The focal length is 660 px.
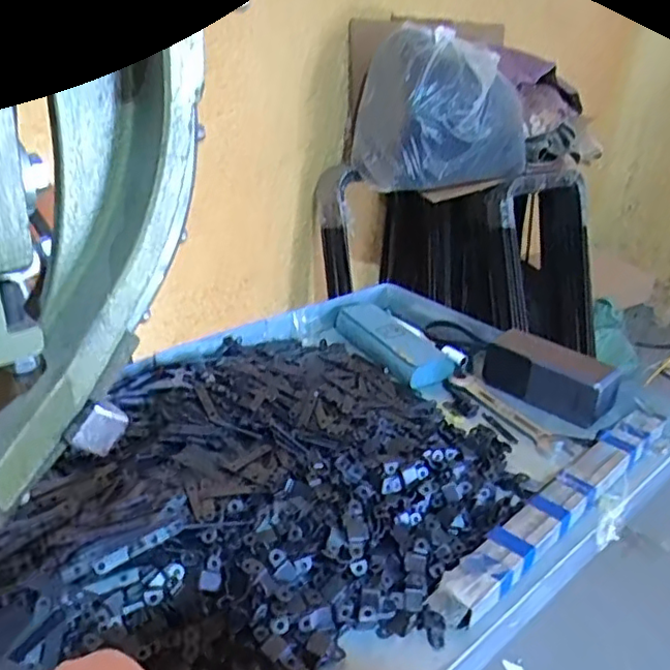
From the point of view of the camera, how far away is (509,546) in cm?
48.1

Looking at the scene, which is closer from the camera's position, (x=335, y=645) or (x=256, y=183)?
(x=335, y=645)

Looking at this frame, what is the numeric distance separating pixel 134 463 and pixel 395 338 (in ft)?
1.079

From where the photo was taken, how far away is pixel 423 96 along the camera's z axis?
1.362m

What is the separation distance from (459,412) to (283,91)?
1.094 meters

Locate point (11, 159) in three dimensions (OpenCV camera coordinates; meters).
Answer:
(-0.116, -0.063, 0.239)

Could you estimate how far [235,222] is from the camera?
159.5 cm

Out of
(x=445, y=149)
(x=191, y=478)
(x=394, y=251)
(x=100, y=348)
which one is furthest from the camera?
(x=394, y=251)

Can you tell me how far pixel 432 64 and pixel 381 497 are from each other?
3.690 feet

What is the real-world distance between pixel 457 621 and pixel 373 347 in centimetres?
35.8

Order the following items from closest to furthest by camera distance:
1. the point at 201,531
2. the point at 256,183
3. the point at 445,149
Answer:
1. the point at 201,531
2. the point at 445,149
3. the point at 256,183

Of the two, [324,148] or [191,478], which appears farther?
[324,148]

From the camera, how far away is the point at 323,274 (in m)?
1.752

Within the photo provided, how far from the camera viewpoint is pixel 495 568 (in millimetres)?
459

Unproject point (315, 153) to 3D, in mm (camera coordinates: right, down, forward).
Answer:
(-47, -444, 1626)

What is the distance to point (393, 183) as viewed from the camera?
1.472 meters

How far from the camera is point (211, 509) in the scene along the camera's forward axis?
1.580ft

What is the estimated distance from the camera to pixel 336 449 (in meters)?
0.547

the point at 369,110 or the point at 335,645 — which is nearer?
the point at 335,645

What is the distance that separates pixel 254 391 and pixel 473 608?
0.888 ft

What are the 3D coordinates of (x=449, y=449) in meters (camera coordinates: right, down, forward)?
(0.097, 0.097, 0.566)

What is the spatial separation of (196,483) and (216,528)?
54 mm

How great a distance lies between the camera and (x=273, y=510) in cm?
48.5
